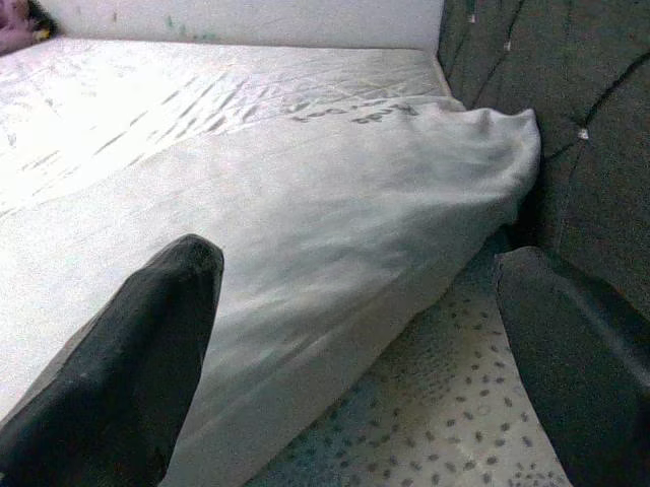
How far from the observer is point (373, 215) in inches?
12.35

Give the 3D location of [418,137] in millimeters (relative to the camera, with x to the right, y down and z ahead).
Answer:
(88, -98, 395)

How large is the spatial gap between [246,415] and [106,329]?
0.610 feet

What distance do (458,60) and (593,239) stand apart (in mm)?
675

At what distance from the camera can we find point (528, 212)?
454 mm

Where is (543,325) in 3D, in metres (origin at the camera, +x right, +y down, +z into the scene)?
(0.043, 0.017, 0.081)

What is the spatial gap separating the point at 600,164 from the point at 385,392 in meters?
0.254

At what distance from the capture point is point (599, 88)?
33.5 cm

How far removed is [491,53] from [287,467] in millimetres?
643

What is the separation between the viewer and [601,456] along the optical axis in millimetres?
66

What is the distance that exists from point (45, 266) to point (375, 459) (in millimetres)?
263

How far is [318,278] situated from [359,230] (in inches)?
2.09

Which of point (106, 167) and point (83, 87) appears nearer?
point (106, 167)

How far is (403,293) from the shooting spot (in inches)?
12.62

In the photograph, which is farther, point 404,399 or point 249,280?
point 404,399

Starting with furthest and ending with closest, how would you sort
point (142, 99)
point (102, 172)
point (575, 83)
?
point (142, 99) > point (102, 172) > point (575, 83)

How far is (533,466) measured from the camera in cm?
30.3

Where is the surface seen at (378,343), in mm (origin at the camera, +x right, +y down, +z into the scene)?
(39, 79, 313)

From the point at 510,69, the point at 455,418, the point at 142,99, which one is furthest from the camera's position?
the point at 142,99

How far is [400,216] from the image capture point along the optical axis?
1.060 feet

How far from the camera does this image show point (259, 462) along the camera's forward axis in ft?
0.822

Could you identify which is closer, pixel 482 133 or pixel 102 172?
pixel 482 133

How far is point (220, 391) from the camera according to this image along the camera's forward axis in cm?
21.6
